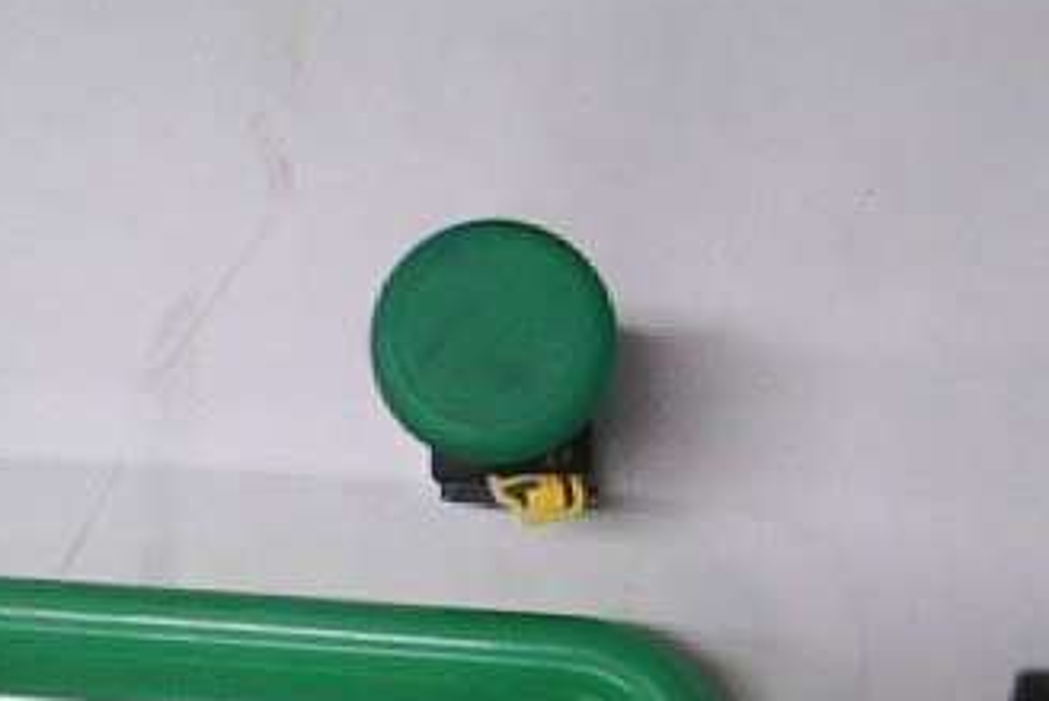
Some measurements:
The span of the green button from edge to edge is 37 millimeters.
